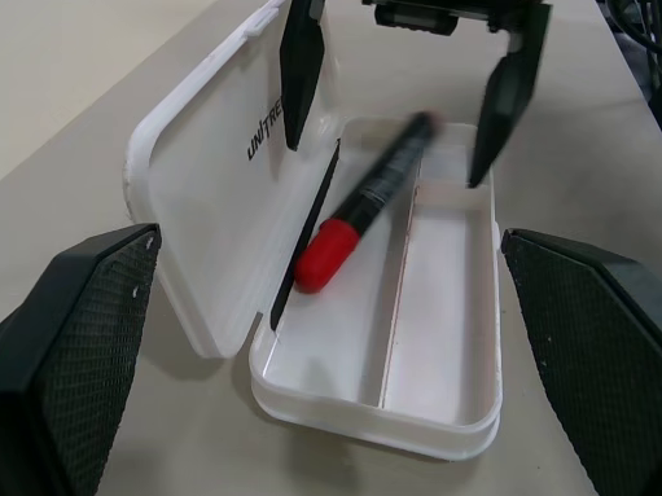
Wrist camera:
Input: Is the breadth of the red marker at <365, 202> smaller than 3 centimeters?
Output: yes
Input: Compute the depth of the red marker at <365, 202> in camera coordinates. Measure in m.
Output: I'd estimate 0.220 meters.
